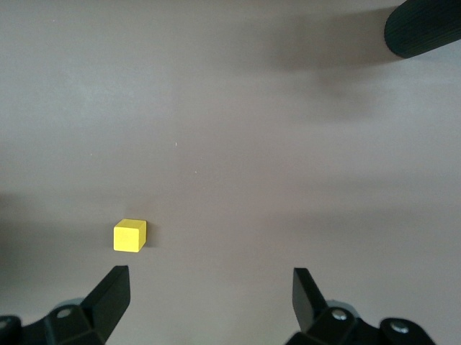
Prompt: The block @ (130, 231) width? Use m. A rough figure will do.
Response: 0.06

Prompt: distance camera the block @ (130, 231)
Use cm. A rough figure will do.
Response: 53

